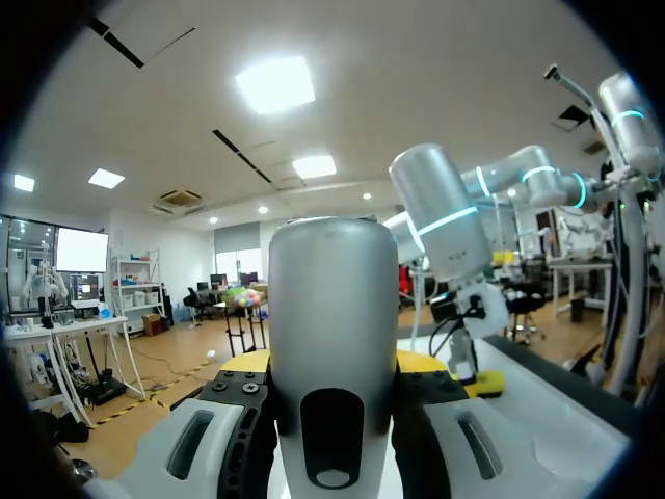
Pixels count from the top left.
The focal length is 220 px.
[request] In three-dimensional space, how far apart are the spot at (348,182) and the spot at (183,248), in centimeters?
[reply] 424.7
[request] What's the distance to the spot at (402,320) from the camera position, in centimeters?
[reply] 341.2
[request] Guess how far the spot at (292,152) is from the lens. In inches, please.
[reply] 107.5
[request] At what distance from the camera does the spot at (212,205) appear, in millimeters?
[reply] 4060
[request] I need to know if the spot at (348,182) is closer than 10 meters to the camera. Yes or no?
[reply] yes
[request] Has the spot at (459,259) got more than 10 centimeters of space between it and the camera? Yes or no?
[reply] yes
